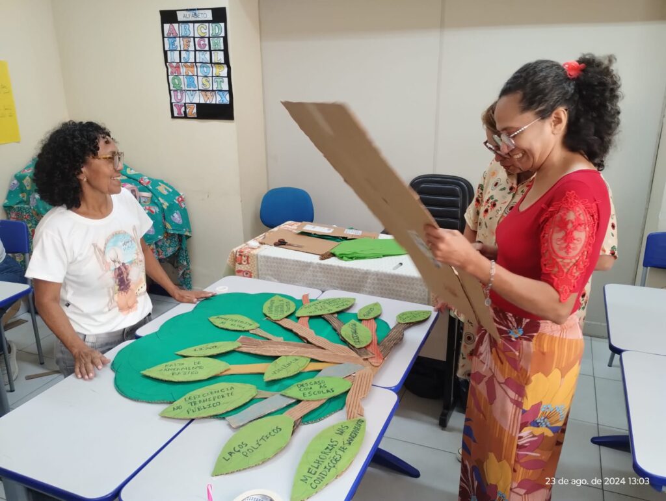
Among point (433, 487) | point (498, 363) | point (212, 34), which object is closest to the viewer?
point (498, 363)

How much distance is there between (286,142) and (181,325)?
2.42 m

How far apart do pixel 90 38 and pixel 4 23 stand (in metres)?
0.54

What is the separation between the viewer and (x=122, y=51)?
3.57m

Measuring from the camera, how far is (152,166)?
377 centimetres

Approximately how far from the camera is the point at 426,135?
3293mm

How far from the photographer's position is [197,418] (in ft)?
3.77

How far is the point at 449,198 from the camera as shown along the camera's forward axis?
314cm

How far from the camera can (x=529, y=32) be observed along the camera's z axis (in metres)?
2.89

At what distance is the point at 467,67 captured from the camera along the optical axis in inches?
121

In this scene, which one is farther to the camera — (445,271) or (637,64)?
(637,64)

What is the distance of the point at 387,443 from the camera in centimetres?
226

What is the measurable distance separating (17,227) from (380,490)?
2455 mm

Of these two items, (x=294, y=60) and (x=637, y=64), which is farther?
(x=294, y=60)

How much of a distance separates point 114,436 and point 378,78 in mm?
2871

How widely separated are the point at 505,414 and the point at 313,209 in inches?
100

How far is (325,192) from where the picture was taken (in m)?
3.73

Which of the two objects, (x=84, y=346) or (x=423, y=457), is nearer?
(x=84, y=346)

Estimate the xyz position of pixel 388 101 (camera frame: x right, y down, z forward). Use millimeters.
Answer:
(387, -1037, 3344)

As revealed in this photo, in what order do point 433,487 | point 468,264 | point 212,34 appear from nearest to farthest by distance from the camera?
point 468,264 < point 433,487 < point 212,34

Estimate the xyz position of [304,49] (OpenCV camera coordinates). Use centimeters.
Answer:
(-21, -146, 348)

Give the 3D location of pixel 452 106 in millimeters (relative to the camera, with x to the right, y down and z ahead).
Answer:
(789, -950, 3174)

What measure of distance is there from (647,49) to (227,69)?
2.59m
